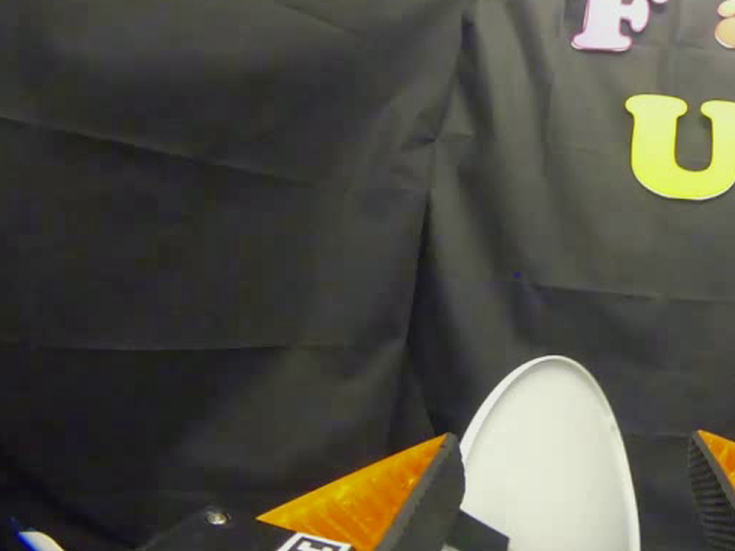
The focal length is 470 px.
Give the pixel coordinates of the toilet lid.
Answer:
(550,514)

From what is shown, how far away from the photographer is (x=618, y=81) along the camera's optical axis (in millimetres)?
883

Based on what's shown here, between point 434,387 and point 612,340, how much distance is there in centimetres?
43.8

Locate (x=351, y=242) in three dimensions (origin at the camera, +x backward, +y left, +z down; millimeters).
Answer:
(-937, 33, -71)

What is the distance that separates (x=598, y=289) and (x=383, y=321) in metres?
0.464

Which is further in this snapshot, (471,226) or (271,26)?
(471,226)

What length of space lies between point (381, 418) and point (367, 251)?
15.88 inches

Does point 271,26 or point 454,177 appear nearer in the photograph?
point 271,26

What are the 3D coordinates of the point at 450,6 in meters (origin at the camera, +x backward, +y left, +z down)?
(-0.998, -0.131, -0.749)

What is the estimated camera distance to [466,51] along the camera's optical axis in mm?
1030

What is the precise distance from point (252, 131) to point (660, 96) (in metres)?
0.855

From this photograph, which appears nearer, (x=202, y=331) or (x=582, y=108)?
(x=202, y=331)

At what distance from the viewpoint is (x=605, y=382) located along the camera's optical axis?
0.898 m

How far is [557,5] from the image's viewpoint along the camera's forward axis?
96.0 cm

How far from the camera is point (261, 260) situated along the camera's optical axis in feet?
2.667

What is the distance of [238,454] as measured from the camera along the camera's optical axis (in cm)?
79.7

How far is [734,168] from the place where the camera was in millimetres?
749

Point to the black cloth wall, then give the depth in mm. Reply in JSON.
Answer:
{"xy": [199, 180], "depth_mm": 712}

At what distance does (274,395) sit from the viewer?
0.848 meters
